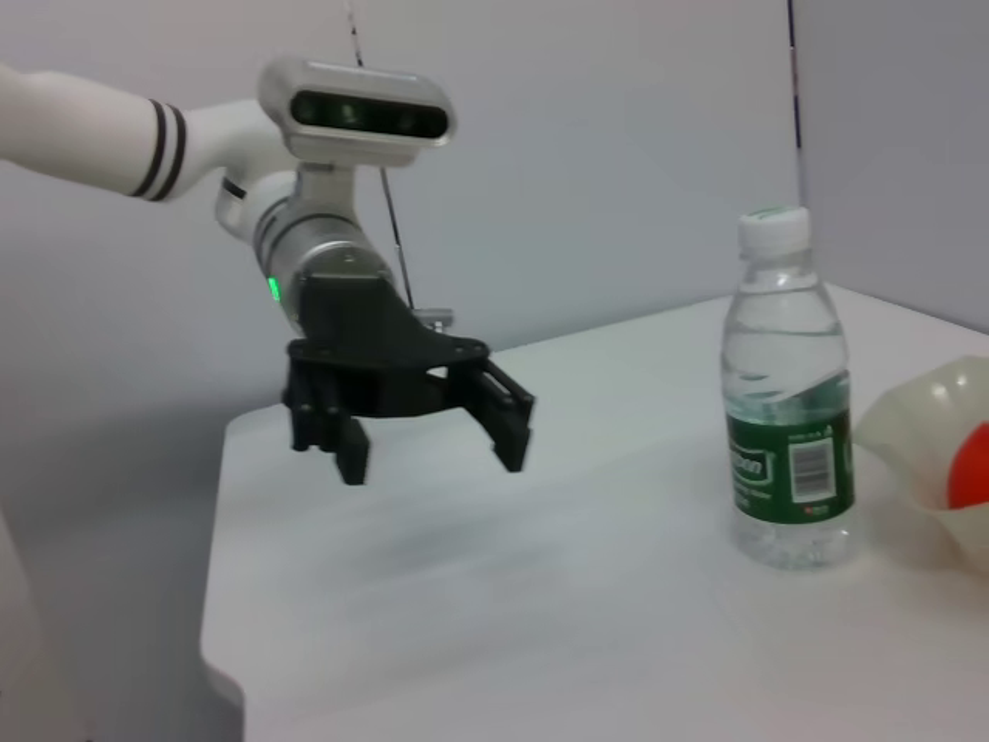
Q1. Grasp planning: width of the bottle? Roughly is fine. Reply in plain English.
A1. The span of the bottle from edge to edge is 2 inches.

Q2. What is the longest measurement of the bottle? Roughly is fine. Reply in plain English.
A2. Lengthwise, the bottle comes in at around 7 inches.

